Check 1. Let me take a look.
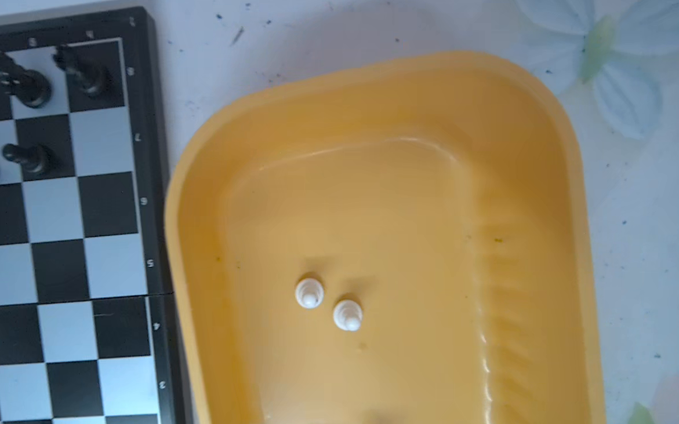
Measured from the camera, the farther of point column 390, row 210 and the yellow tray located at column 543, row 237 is point column 390, row 210.
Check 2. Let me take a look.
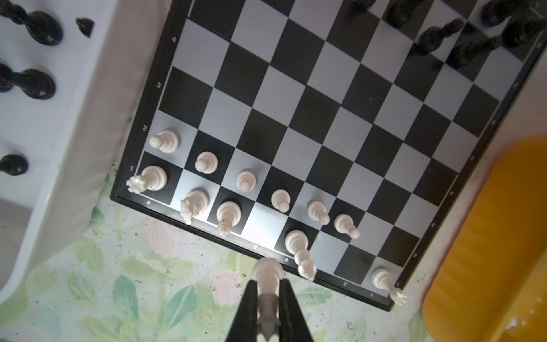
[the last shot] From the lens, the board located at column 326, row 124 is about 0.156 m away.
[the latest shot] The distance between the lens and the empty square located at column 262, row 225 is 0.167 m.
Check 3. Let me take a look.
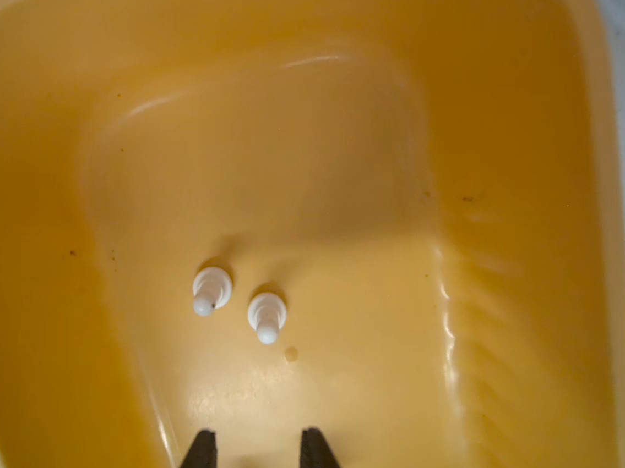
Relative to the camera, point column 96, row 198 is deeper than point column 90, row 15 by 0.052 m.
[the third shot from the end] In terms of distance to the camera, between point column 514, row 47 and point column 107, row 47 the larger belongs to point column 514, row 47.
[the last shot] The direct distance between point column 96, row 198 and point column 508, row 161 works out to 0.142 m.
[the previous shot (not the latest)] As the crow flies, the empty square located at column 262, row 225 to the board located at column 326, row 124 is 0.095 m.
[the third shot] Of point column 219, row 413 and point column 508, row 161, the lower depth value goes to point column 508, row 161.
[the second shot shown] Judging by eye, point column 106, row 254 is 0.180 m from the camera.
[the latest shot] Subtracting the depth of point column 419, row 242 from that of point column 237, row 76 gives -0.021 m.
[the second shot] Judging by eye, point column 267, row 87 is 0.148 m from the camera.
